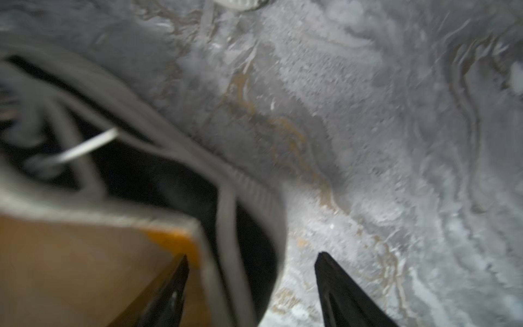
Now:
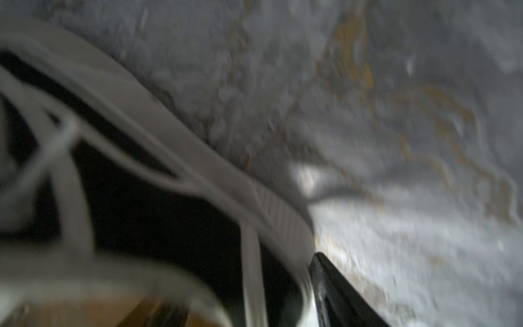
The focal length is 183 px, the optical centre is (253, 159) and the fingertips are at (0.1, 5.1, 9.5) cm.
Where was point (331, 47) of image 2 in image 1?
[231, 86]
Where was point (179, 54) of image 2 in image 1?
[126, 68]
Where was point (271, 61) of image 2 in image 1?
[194, 88]
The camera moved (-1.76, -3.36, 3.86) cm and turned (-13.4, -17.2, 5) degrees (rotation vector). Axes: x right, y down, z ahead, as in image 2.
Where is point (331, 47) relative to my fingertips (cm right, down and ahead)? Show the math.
Match in image 1: (231, 86)
Lens distortion: small
Without the rotation = (231, 86) rotated by (13.4, 17.2, -5) degrees = (278, 30)
Parallax in x = 278 - 331 = -53 px
Pixels from centre = 278 - 253 = 25 px
Depth = (focal length × move right - pixels from centre × move ahead) / parallax = (183 × (-1.76) - 25 × 3.86) / (-53) = (-322.08 - 96.5) / (-53) = -418.58 / (-53) = 7.9 cm
Right of the camera ≈ 3.4 cm
Down from the camera ≈ -4.5 cm
Offset = (right, down, depth) - fingertips = (3.4, -4.5, 7.9) - (0.1, 5.1, 9.5) = (3.3, -9.6, -1.6) cm
Between the fingers? no
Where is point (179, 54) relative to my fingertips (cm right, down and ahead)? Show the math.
Match in image 1: (126, 68)
Lens distortion: small, but non-square pixels can throw off triangulation
Depth by eye ≈ 9.8 cm
Right of the camera ≈ -4.0 cm
Down from the camera ≈ -5.3 cm
Offset = (right, down, depth) - fingertips = (-4.0, -5.3, 9.8) - (0.1, 5.1, 9.5) = (-4.1, -10.4, 0.3) cm
Between the fingers? no
